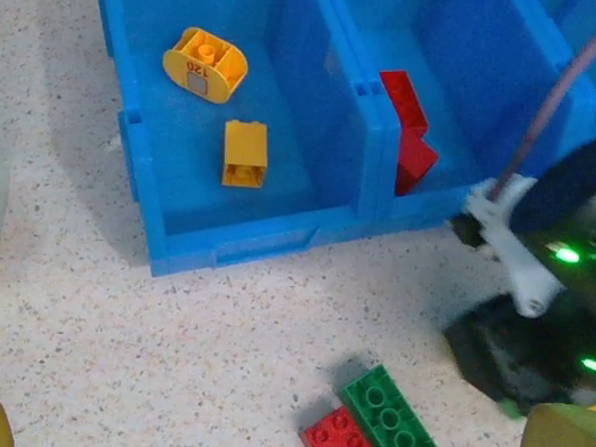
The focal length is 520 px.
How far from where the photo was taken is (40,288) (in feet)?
1.137

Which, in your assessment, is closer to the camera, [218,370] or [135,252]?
[218,370]

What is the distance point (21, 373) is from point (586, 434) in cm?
33.4

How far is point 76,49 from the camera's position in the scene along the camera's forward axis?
445 mm

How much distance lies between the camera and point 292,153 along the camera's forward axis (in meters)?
0.435

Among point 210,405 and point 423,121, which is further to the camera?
point 423,121

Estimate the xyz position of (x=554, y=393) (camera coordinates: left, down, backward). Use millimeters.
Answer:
(-141, 94, -294)

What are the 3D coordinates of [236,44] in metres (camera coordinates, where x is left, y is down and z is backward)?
(0.057, -0.162, -0.472)

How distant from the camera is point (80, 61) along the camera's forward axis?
0.440 metres

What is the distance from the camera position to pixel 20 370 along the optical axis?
12.60 inches

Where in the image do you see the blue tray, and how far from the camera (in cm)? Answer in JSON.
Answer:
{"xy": [230, 242], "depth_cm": 33.1}

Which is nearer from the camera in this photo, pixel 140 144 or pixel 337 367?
pixel 140 144

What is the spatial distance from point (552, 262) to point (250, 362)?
0.210m

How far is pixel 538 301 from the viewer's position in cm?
28.7

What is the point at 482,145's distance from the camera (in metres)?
0.463

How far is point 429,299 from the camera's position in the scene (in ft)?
1.320

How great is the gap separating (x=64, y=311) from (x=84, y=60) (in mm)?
228

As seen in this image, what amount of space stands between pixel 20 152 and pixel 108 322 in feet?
0.518
